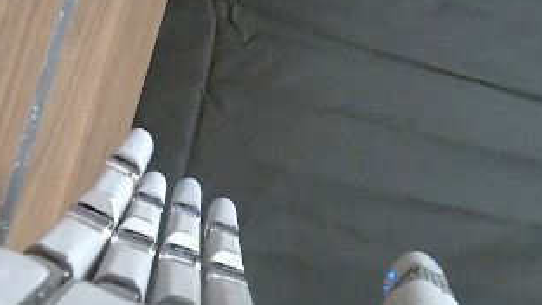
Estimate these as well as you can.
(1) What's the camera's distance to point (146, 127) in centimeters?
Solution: ~50.3cm.
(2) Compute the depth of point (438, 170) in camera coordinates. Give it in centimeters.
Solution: ~58.6cm.
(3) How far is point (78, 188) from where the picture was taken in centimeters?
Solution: ~33.9cm.
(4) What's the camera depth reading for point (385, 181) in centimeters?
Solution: ~56.6cm.
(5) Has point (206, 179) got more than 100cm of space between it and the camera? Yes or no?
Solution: No.
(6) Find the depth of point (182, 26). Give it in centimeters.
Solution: ~53.9cm.
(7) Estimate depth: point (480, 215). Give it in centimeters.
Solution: ~58.9cm.
